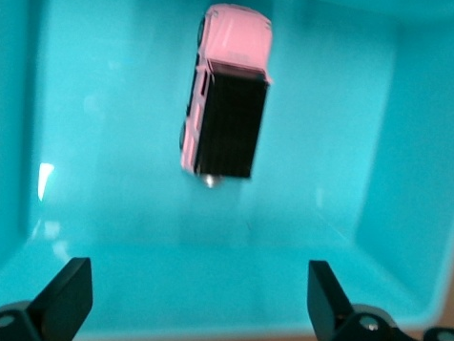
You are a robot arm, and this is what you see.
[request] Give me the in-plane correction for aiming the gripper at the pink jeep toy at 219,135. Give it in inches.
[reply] 0.3 to the right, then 1.8 up
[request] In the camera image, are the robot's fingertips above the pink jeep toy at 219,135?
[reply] no
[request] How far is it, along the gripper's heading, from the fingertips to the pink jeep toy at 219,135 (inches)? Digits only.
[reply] 3.9
